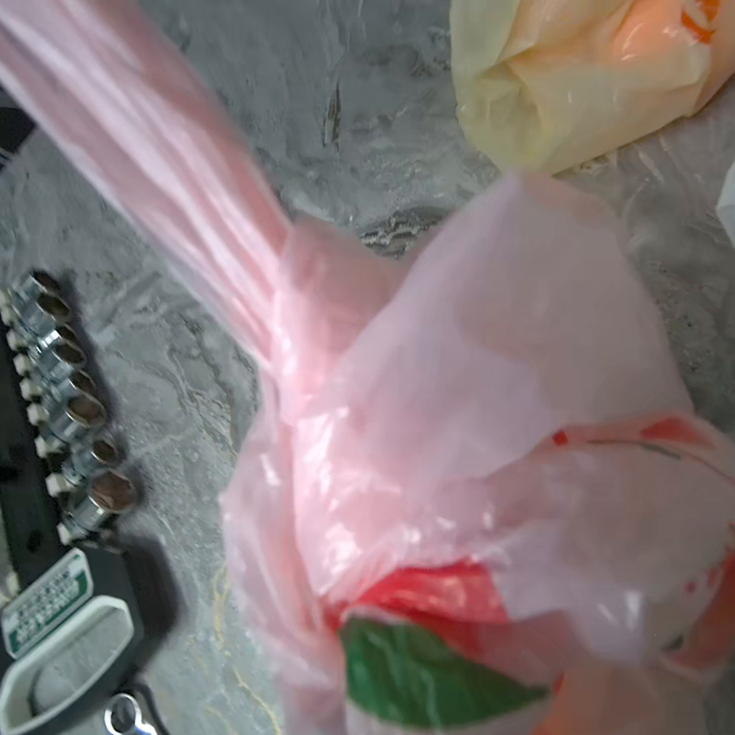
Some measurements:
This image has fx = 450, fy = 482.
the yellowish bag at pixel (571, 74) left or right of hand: Right
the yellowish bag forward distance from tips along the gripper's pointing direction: 22 centimetres
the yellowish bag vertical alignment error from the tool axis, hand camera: 12 centimetres up
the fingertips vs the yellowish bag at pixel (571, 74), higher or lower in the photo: Lower
